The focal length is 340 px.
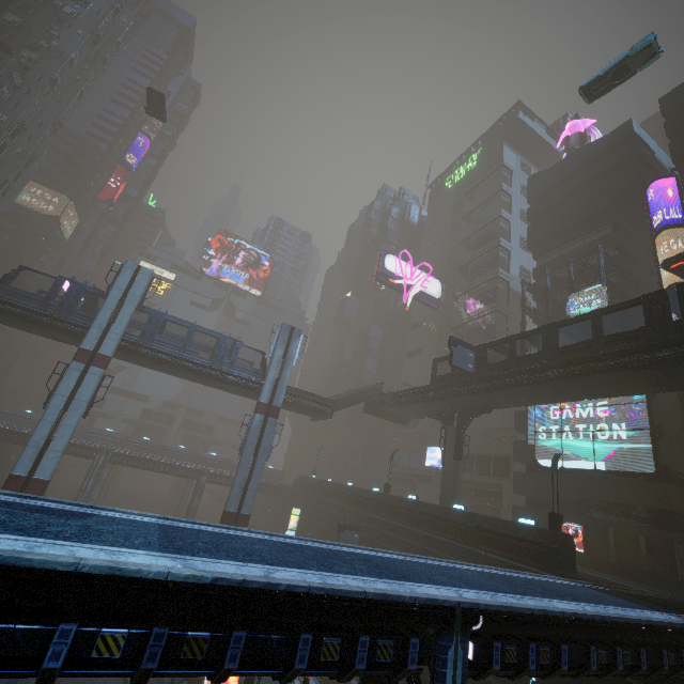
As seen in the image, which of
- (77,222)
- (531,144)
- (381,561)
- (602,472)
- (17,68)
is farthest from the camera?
(77,222)

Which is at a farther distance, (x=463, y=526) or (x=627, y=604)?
(x=463, y=526)

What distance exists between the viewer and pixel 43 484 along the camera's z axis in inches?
893

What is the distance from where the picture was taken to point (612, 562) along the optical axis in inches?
963

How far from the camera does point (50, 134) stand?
56312 mm

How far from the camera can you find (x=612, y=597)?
1362 centimetres

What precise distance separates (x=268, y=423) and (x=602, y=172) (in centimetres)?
4354

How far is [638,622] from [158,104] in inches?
2120

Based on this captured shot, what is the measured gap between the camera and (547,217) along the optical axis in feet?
135

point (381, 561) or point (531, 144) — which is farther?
point (531, 144)

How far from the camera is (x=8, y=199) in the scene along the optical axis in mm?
55000

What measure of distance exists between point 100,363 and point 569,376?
109ft

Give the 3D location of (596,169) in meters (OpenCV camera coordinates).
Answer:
(27.97, -18.94, 37.53)

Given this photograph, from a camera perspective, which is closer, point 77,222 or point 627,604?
point 627,604

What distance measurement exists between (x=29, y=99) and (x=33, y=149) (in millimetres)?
7508

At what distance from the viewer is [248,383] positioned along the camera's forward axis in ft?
105

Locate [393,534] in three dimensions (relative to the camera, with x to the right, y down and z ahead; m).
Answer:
(4.50, 16.75, 29.70)

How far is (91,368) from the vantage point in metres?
25.5

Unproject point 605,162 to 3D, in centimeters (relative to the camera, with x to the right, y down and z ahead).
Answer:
(2841, -1930, 3688)

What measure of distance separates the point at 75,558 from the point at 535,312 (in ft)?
131

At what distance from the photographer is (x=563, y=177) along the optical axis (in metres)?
41.2

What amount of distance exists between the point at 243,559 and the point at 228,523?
76.2 ft

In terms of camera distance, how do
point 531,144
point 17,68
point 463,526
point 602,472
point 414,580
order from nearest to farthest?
1. point 414,580
2. point 463,526
3. point 602,472
4. point 17,68
5. point 531,144
